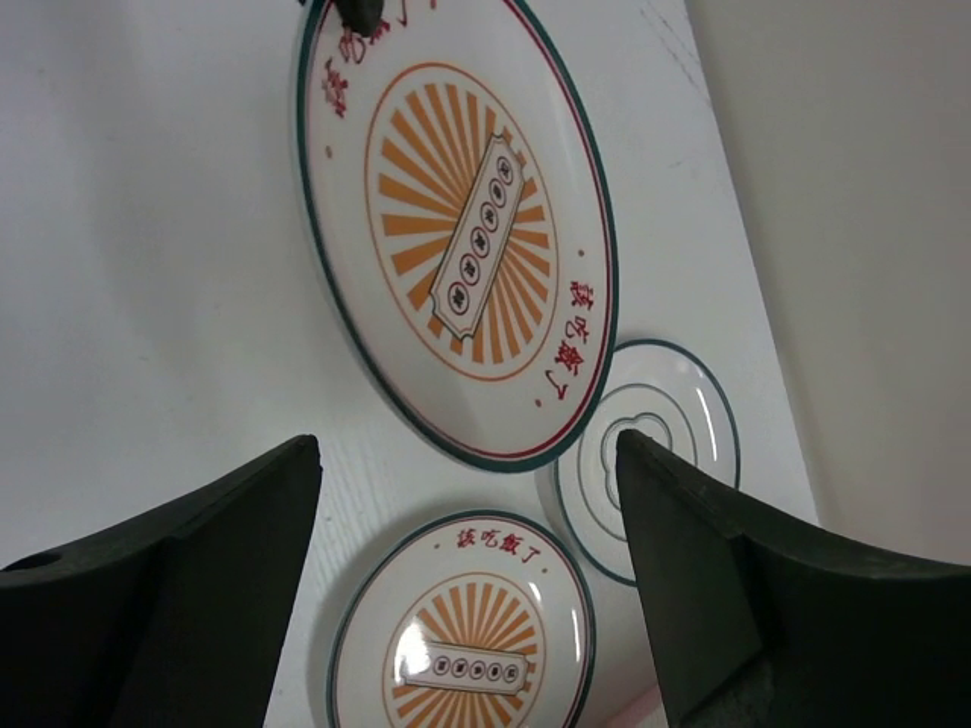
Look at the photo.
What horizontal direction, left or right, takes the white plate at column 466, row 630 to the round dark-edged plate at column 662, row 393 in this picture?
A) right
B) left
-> A
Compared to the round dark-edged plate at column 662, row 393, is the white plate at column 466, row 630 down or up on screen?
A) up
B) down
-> B
